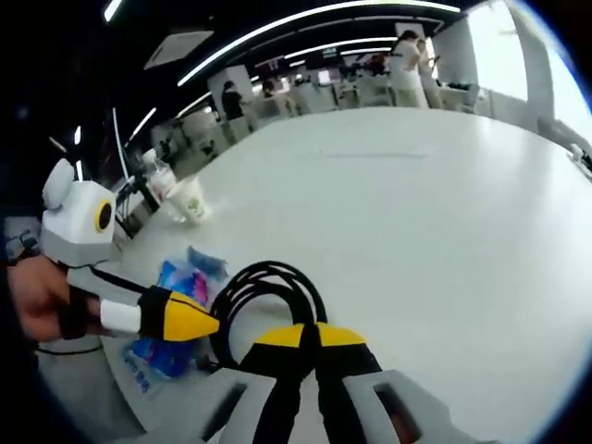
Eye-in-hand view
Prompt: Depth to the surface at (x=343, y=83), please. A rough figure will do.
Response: 2.4 m

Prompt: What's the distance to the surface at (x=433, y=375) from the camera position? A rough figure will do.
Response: 0.1 m

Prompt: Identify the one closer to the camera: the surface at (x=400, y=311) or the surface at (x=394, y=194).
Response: The surface at (x=400, y=311)

